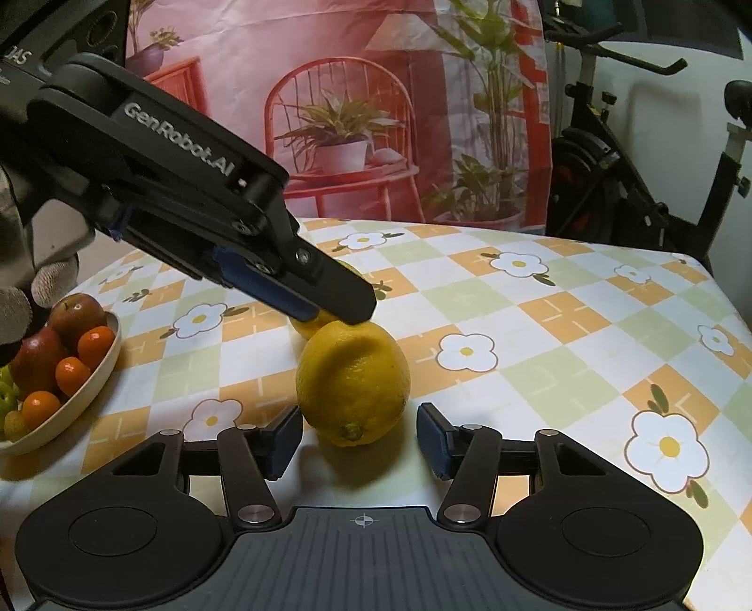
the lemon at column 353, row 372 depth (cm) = 12.3
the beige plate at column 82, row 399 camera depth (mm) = 191
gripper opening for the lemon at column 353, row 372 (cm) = 4.4
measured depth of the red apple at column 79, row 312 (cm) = 24.3
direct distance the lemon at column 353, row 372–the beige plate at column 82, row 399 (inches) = 8.4
